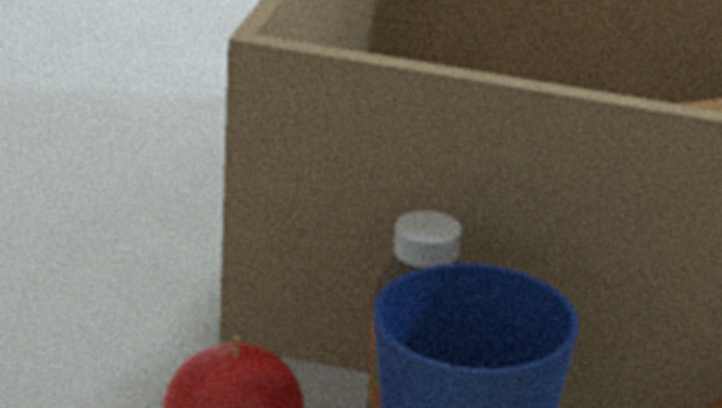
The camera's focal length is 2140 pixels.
Operator: Out of point (167,307) and point (442,53), which one is the farther away?
Robot: Point (442,53).
Operator: Give the depth of point (44,273) relative to the camera. [mm]
Robot: ~1146 millimeters.
Operator: Does point (458,338) fall at a range of less than 2000 millimeters from the camera? Reply YES or NO.
Robot: YES.
Operator: ok so point (408,11) and point (610,340), which one is further away from the camera in this shot
Robot: Point (408,11).
